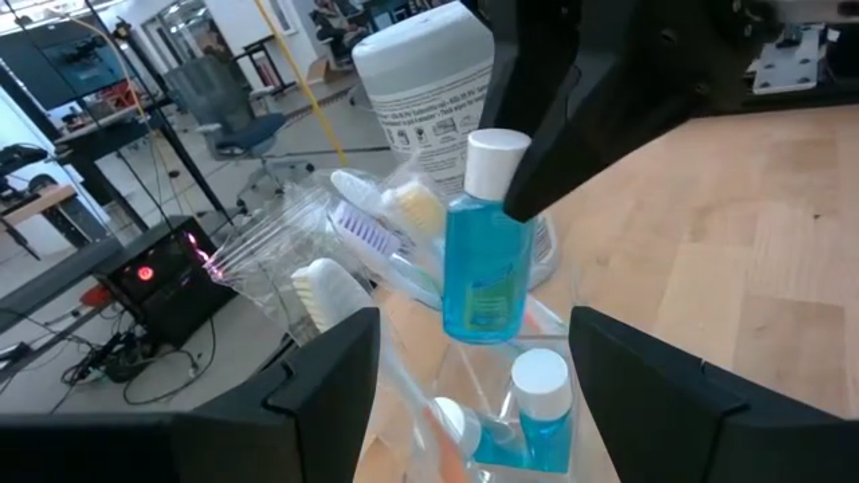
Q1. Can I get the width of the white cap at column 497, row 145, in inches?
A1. Roughly 0.7 in.

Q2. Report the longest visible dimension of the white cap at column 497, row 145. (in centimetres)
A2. Roughly 2.6 cm.

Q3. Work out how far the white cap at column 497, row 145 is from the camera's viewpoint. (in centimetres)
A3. Roughly 14.4 cm.

